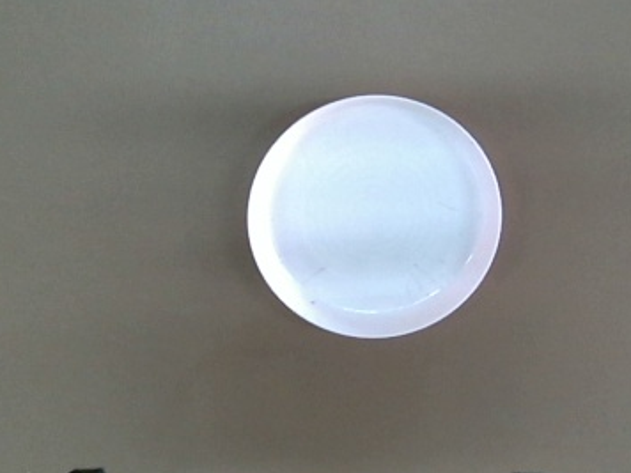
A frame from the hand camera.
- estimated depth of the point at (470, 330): 54 cm
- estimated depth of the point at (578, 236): 51 cm
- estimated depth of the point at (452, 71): 48 cm
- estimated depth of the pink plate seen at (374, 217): 51 cm
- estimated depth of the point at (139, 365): 56 cm
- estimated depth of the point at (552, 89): 48 cm
